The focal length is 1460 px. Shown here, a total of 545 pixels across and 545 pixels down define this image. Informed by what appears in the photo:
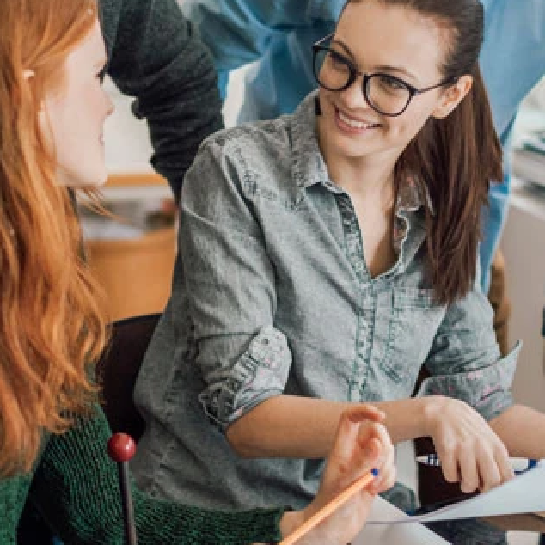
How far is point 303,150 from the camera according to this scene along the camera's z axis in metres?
1.65

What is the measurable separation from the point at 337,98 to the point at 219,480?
0.44m

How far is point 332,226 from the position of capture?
65.5 inches

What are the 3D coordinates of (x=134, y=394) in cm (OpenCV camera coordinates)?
(-16, 14, 173)

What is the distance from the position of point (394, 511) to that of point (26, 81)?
0.54 meters

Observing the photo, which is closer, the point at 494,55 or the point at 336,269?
the point at 336,269

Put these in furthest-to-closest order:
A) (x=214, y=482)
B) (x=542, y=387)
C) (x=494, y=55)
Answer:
(x=542, y=387)
(x=494, y=55)
(x=214, y=482)

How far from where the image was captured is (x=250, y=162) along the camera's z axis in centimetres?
165

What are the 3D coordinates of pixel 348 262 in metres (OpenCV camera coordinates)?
(0.09, -0.01, 1.66)

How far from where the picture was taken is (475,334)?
1754 millimetres

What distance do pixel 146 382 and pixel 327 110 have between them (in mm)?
379

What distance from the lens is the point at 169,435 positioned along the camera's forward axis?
5.47ft

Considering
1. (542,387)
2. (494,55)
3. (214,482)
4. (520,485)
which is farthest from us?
(542,387)

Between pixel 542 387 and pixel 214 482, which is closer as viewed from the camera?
pixel 214 482

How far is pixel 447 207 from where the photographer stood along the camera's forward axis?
171 centimetres

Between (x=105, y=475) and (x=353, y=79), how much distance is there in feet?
1.68

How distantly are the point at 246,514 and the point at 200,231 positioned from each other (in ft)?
1.13

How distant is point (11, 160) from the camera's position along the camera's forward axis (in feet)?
4.12

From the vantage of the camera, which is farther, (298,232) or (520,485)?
(298,232)

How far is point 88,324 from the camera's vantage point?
1.40 metres

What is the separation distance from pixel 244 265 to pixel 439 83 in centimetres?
30

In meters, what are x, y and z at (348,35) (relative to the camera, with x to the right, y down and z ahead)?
(0.08, -0.27, 1.63)

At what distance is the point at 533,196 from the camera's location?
132 inches
